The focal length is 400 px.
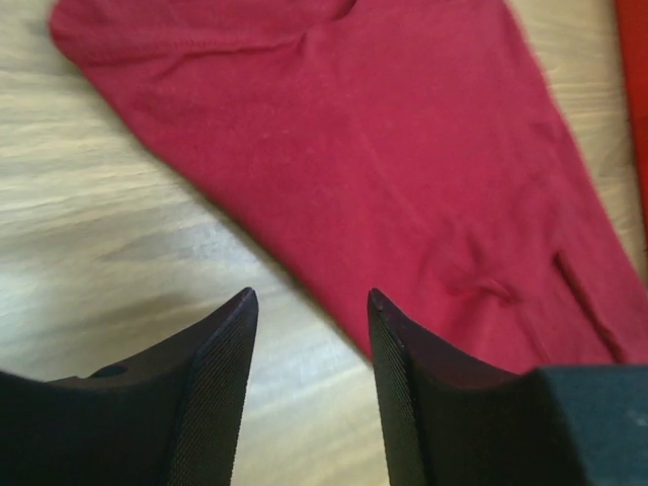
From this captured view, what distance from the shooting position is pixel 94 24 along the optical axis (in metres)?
0.161

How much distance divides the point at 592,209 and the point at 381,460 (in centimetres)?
31.0

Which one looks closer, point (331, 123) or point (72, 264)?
point (72, 264)

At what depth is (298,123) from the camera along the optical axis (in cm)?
20.5

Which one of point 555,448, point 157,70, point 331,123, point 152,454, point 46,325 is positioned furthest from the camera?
point 331,123

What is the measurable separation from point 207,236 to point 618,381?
0.174 metres

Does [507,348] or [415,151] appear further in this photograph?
[507,348]

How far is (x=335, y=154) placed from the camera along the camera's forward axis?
0.216m

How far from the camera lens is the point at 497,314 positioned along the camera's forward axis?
11.47 inches

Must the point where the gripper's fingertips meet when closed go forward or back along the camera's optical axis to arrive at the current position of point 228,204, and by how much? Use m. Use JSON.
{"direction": "forward", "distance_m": 0.037}

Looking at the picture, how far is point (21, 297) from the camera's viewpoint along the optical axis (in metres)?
0.148

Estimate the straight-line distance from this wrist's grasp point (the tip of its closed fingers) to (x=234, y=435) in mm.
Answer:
54

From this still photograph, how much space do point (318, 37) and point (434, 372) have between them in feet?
0.649

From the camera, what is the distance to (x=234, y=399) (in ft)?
0.371

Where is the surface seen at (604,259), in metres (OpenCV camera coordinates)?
(0.273, 0.012, 0.385)

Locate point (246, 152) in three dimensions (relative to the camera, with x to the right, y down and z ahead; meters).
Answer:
(-0.039, -0.046, 0.190)

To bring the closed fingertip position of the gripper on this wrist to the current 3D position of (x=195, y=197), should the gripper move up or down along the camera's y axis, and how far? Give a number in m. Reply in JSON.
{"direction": "up", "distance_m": 0.042}

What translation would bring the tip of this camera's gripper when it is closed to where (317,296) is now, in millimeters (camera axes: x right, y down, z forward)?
(2, 7, 60)

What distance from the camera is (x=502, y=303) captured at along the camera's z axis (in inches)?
11.66

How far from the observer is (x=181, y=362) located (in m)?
0.080

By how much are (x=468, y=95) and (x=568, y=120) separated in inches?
5.92

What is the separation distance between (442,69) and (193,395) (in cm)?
25.8

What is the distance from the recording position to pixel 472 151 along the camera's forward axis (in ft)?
0.910

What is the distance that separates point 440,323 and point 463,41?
7.68 inches

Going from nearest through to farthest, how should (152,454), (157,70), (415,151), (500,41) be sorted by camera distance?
(152,454) < (157,70) < (415,151) < (500,41)

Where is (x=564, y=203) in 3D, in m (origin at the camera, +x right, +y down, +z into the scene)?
(0.210, -0.040, 0.347)
